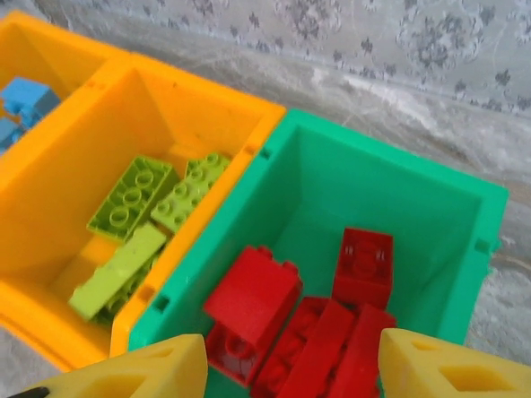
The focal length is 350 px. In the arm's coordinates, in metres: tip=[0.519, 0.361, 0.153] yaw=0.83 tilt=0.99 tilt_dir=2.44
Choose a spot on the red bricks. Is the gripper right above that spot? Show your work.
Red bricks: at (363, 260)
Going straight down, the gripper lands at: (306, 384)
Gap right in the image ≈ 0.036 m
Gap up in the image ≈ 0.066 m
Image right, in the arm's axes = (cos(yaw), sin(yaw)) = (cos(0.83), sin(0.83)) = (0.675, 0.738)
Image up, in the arm's axes = (-sin(yaw), cos(yaw)) = (-0.738, 0.675)
Move = gap right × image right + gap up × image up = 0.036 × (0.675, 0.738) + 0.066 × (-0.738, 0.675) = (-0.024, 0.071) m
New position = tip + move = (0.519, 0.361) + (-0.024, 0.071) = (0.495, 0.432) m
Length of the move = √((-0.024)² + 0.071²) = 0.075 m
Lined up (within 0.02 m)? 0.075 ≥ 0.02, so no
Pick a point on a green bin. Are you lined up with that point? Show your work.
Green bin: at (395, 179)
Going straight down, the gripper lands at: (306, 384)
Gap right in the image ≈ 0.052 m
Gap up in the image ≈ 0.094 m
Image right, in the arm's axes = (cos(yaw), sin(yaw)) = (cos(0.83), sin(0.83)) = (0.675, 0.738)
Image up, in the arm's axes = (-sin(yaw), cos(yaw)) = (-0.738, 0.675)
Move = gap right × image right + gap up × image up = 0.052 × (0.675, 0.738) + 0.094 × (-0.738, 0.675) = (-0.034, 0.102) m
New position = tip + move = (0.519, 0.361) + (-0.034, 0.102) = (0.485, 0.463) m
Length of the move = √((-0.034)² + 0.102²) = 0.108 m
Lined up (within 0.02 m)? 0.108 ≥ 0.02, so no
